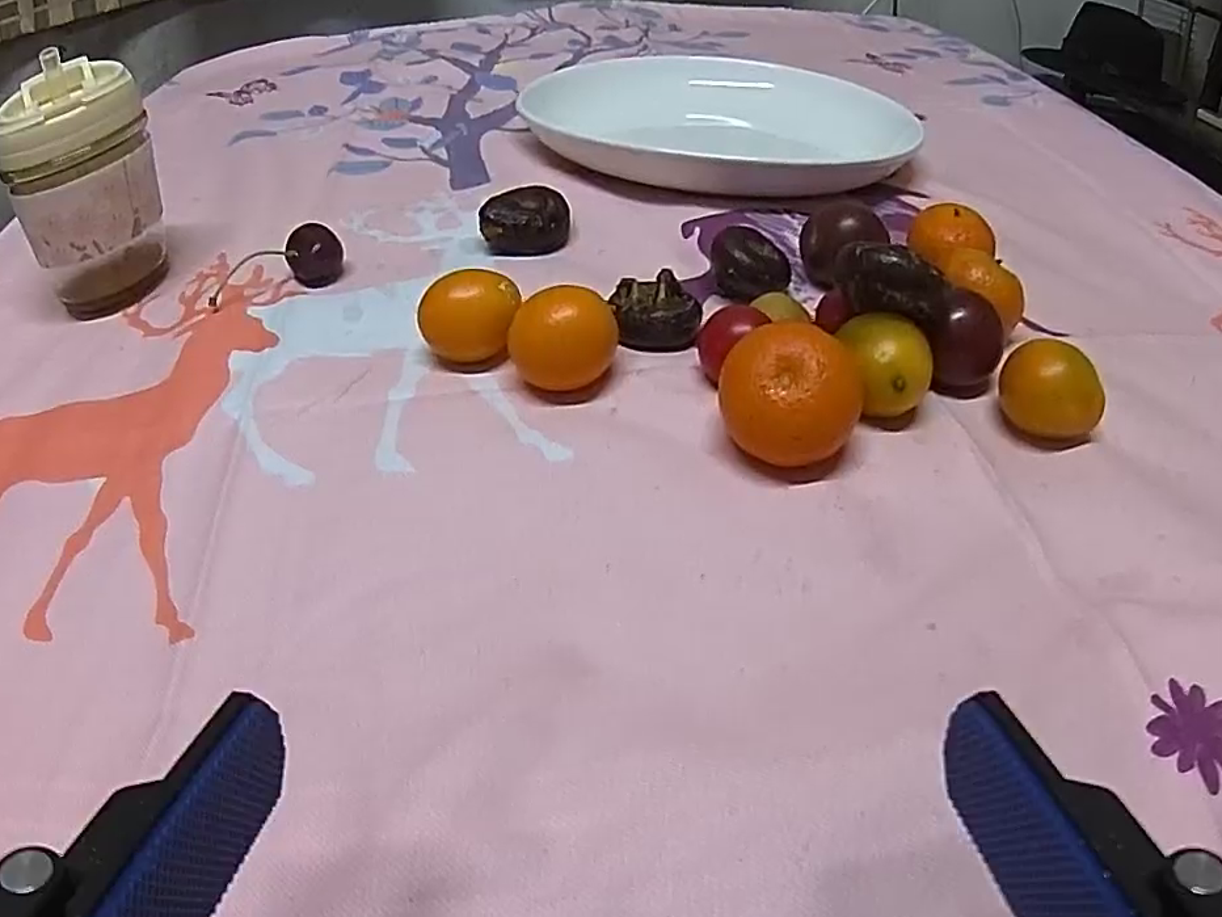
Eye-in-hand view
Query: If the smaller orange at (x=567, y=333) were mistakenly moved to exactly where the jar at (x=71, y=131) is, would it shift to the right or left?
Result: left
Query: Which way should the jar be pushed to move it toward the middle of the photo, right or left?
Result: right
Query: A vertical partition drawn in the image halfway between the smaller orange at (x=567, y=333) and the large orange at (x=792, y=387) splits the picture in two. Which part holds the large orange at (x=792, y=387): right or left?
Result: right
